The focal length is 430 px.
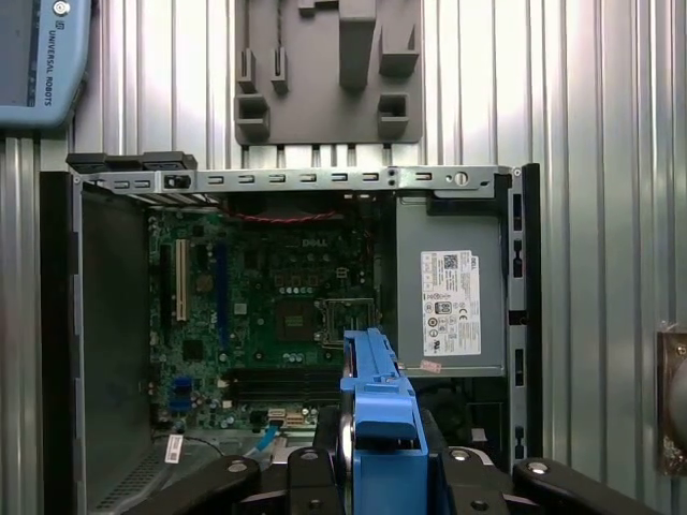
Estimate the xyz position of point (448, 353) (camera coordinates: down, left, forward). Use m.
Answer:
(0.067, -0.078, 0.314)

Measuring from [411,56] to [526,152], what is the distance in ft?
0.550

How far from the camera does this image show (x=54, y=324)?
30.3 cm

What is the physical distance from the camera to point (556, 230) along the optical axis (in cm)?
47.5

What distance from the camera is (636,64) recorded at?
477mm

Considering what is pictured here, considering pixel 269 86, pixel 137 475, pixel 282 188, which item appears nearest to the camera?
pixel 282 188

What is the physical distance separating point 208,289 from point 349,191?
0.222m

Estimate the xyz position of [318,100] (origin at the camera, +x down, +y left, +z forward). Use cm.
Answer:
(-18.2, 2.8, 47.2)

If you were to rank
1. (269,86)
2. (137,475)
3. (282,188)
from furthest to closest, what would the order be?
(269,86) > (137,475) > (282,188)

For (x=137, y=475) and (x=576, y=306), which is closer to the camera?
(x=137, y=475)

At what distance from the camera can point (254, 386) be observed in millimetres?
454

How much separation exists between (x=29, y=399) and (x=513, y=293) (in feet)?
1.740

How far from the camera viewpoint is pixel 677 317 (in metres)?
0.474

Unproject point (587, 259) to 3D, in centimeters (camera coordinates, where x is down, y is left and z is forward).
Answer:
(-0.5, -27.5, 47.5)

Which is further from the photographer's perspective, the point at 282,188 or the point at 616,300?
the point at 616,300

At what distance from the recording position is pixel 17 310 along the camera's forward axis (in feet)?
1.575

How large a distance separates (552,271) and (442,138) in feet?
0.637

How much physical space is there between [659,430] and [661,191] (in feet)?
0.883

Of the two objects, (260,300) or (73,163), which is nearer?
(73,163)

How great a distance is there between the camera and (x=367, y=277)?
45.5 cm

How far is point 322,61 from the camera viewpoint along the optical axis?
0.471 meters

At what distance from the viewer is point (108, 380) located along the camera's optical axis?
370 millimetres

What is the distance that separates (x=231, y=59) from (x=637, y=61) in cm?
46.1
